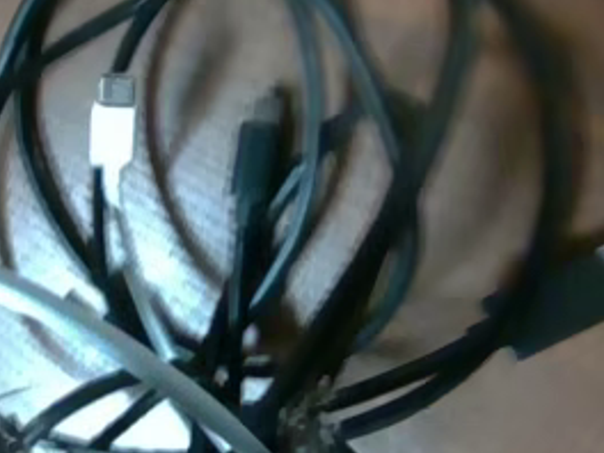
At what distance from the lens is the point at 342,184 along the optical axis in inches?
7.50

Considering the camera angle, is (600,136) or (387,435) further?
(387,435)

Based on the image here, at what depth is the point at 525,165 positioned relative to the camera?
182mm

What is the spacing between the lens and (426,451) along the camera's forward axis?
19.9 centimetres

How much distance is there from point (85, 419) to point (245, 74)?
0.371 ft

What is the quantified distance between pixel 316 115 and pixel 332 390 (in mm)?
69

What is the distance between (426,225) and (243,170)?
0.149 feet

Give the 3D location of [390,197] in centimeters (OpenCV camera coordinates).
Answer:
(1.9, -0.7, 18.5)

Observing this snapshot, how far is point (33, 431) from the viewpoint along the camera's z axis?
0.692 feet

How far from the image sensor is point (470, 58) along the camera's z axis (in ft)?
0.591

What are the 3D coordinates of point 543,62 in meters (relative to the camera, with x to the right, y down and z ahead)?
(0.051, -0.036, 0.178)

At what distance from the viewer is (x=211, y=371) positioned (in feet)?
0.643

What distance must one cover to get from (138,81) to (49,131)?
3.1cm

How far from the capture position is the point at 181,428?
0.210m

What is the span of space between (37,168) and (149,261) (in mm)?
43

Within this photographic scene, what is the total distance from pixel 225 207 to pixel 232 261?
15mm

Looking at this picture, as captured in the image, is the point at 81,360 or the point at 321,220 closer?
the point at 321,220

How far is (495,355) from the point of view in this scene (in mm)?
191

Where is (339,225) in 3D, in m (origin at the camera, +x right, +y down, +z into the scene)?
(0.008, 0.000, 0.193)

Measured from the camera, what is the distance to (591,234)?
18.3 centimetres
